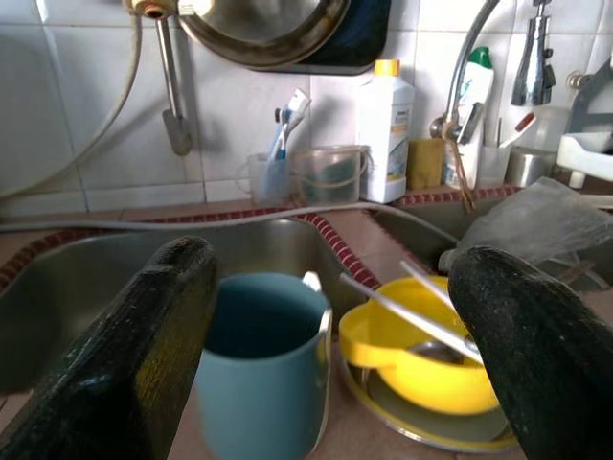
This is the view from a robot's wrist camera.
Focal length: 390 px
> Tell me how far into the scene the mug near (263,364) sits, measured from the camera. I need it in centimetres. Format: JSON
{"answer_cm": 17.7}
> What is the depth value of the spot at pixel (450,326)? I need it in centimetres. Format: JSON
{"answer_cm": 29.7}
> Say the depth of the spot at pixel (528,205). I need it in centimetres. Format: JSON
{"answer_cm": 65.8}
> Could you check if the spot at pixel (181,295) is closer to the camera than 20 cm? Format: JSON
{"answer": true}
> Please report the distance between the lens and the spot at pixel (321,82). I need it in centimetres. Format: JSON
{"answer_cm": 65.0}
